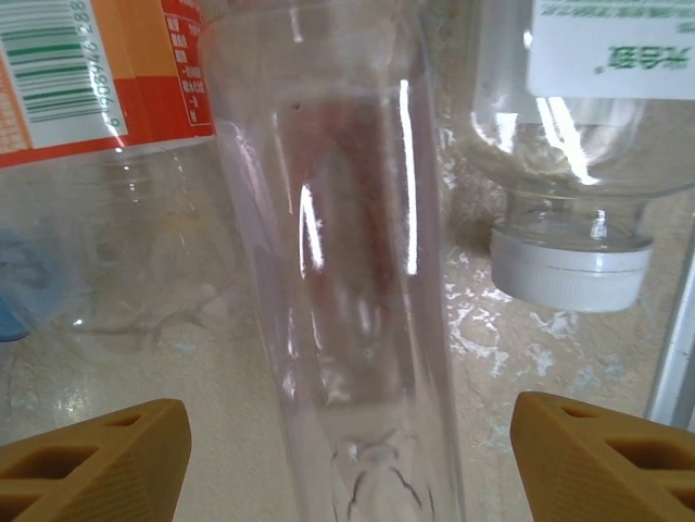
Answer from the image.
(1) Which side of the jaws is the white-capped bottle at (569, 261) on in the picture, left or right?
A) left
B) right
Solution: B
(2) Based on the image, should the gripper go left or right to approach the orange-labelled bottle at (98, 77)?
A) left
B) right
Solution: A
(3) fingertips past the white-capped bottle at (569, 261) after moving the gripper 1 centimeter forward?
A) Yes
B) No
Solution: B
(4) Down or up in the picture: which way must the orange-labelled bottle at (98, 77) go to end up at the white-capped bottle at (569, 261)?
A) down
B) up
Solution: A
